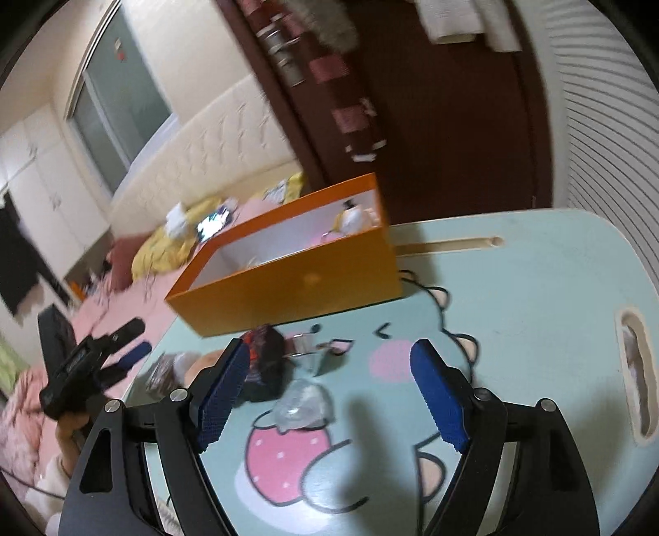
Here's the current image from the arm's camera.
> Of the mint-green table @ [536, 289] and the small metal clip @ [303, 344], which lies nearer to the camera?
the mint-green table
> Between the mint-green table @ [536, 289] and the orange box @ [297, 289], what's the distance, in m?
0.193 m
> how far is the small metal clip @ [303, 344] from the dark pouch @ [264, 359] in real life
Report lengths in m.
0.043 m
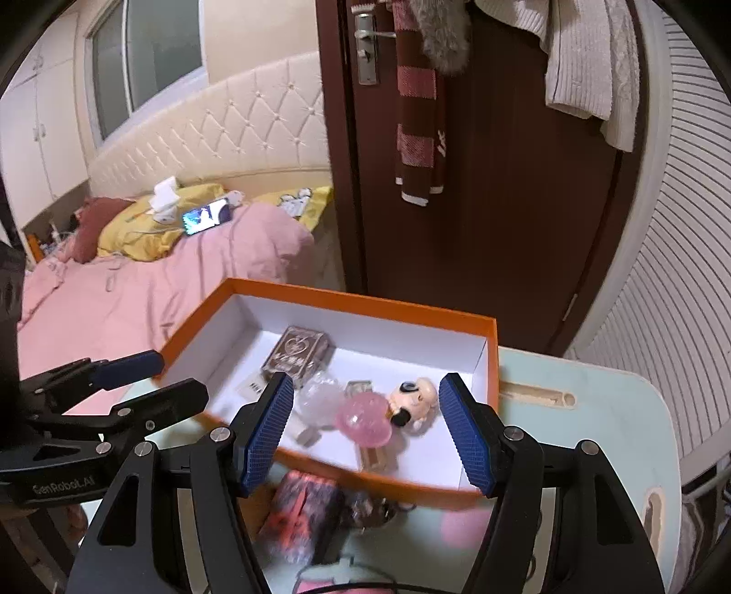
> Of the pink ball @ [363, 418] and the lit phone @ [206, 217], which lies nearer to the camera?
the pink ball
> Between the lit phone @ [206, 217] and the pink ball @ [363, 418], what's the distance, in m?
0.785 m
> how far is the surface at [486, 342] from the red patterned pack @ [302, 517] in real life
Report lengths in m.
0.170 m
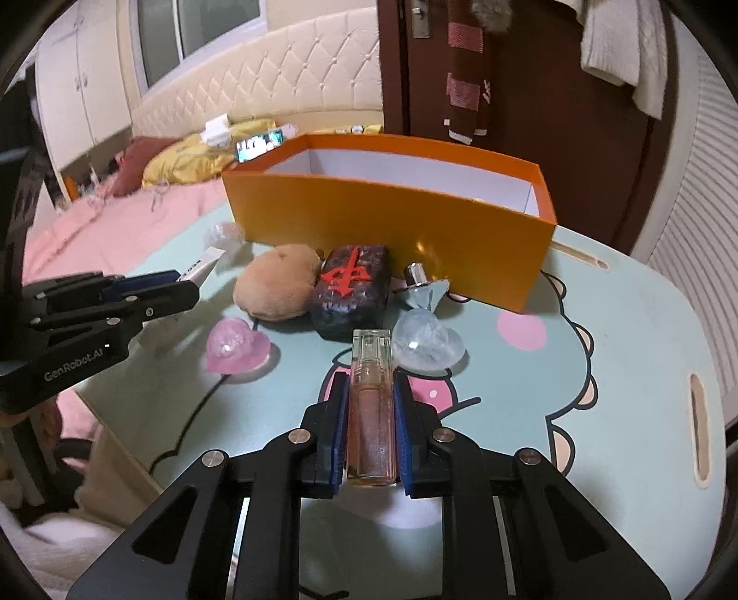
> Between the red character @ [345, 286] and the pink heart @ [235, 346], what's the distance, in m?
0.068 m
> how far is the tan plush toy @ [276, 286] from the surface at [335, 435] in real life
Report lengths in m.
0.094 m
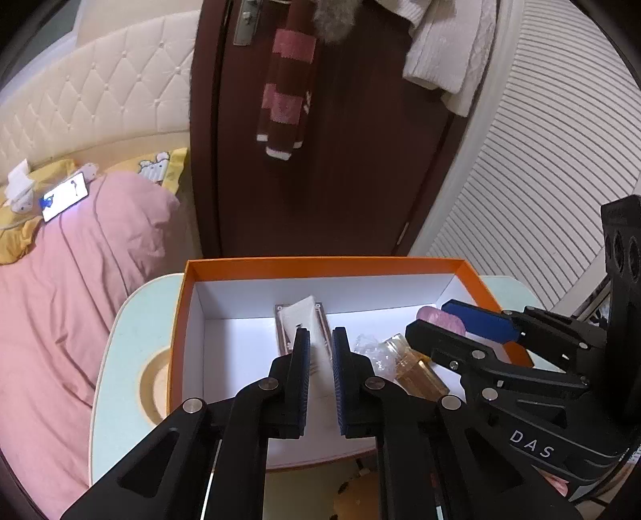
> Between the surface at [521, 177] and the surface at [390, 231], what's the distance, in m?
0.522 m
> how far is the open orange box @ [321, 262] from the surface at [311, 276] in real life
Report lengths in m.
0.013 m
